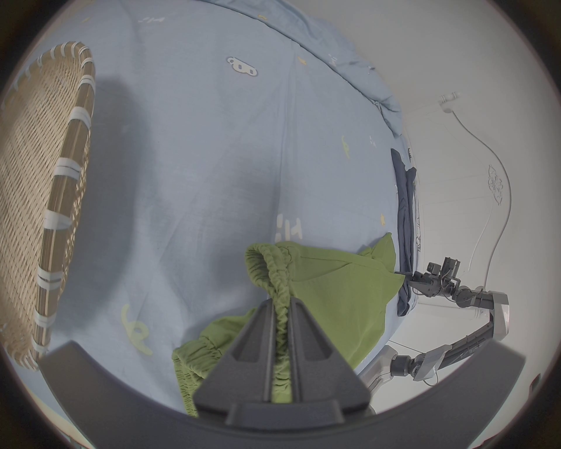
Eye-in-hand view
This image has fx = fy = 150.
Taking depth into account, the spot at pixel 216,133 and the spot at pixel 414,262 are 988 mm apart.
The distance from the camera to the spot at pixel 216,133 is 135 mm.
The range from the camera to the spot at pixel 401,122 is 570 mm.
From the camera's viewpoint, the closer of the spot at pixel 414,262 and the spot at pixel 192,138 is the spot at pixel 192,138.
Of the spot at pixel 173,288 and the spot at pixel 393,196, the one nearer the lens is the spot at pixel 173,288.
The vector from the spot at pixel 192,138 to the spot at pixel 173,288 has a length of 138 mm.
